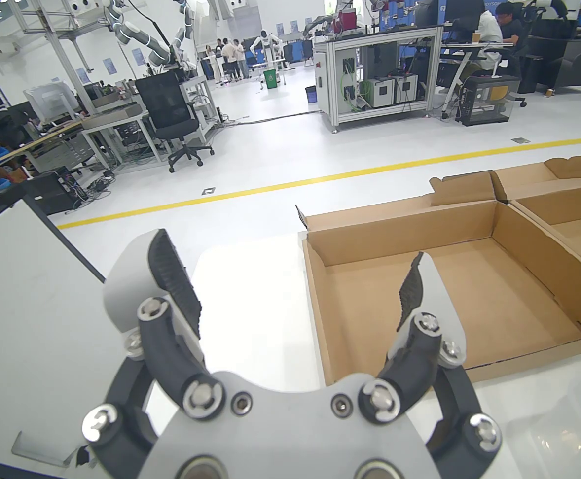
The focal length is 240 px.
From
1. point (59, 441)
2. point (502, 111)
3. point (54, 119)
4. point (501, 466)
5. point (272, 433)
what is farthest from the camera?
point (54, 119)

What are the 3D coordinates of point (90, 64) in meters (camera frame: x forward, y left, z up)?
(3.453, 3.167, 2.774)

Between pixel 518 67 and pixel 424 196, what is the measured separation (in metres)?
3.691

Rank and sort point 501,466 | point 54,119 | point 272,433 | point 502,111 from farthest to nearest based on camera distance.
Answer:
point 54,119 > point 502,111 > point 501,466 > point 272,433

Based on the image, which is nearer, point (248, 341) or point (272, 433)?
point (272, 433)

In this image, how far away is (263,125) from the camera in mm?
3665

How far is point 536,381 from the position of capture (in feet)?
0.725

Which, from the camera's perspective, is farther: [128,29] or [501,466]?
[128,29]

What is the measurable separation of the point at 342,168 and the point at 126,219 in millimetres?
2081

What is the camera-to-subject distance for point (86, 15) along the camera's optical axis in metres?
2.950

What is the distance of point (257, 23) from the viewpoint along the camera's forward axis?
5183 mm

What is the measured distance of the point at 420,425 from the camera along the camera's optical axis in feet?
0.715

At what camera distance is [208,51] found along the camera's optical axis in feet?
17.089

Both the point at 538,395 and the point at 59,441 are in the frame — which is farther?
the point at 59,441

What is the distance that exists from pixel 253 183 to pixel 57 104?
3.126 meters

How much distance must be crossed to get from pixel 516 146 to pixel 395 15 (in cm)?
205.2

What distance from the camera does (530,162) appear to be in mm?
1772

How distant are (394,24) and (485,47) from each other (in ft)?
3.849

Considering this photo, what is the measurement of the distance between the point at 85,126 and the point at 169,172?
55.82 inches

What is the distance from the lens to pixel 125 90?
334.1cm

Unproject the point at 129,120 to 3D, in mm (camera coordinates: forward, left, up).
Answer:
(2854, 2007, 1482)

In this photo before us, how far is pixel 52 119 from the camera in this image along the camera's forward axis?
288.3 centimetres

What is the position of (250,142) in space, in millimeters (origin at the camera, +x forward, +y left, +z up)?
(3162, 540, 1311)
